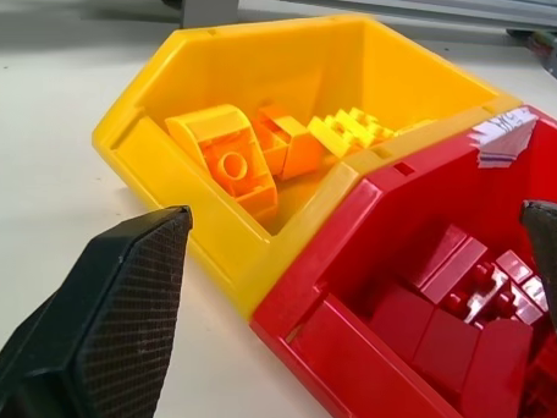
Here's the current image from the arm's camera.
Input: What's the z-distance of the spot at pixel <222, 80> from the camera?
A) 0.338 meters
B) 0.235 meters
C) 0.163 meters
Output: B)
Input: Which has the larger depth value, the spot at pixel <97, 221> or the spot at pixel <120, 358>?
A) the spot at pixel <120, 358>
B) the spot at pixel <97, 221>
Output: B)
Input: The spot at pixel <495, 340> — depth?
A) 0.105 meters
B) 0.173 meters
Output: B)
Input: Give me the depth of the spot at pixel <111, 333>.
A) 0.038 meters
B) 0.067 meters
C) 0.021 meters
D) 0.012 meters
Output: B)
Input: Is the spot at pixel <64, 296> more than 0.05 meters from where the picture was taken?
A) Yes
B) No
Output: A)
Input: In this picture, how far from the camera is the spot at pixel <241, 92>?
A) 0.246 meters
B) 0.472 meters
C) 0.128 meters
Output: A)
Input: Quick check: how far is the spot at pixel <120, 358> from the spot at pixel <97, 221>?
A) 0.034 meters
B) 0.158 meters
C) 0.095 meters
D) 0.057 meters
Output: B)
Input: Quick check: how far is the spot at pixel <241, 92> from the spot at pixel <111, 333>?
A) 0.053 meters
B) 0.373 meters
C) 0.102 meters
D) 0.195 meters
Output: D)
